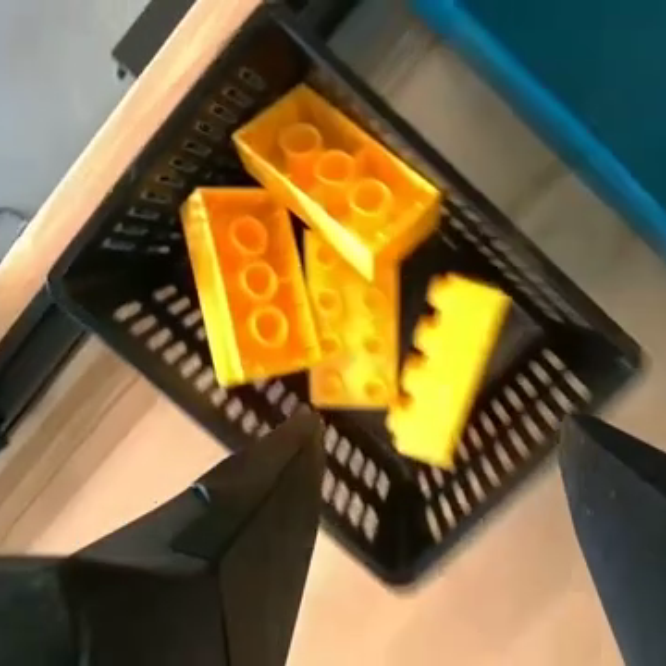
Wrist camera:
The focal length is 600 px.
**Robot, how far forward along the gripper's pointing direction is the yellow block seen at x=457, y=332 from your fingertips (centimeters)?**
9.6 centimeters from the fingertips.

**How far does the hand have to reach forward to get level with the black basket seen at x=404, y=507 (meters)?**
Close to 0.095 meters.

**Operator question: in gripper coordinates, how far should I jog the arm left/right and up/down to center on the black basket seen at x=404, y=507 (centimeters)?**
You'd move 0.8 centimeters left and 8.2 centimeters down.

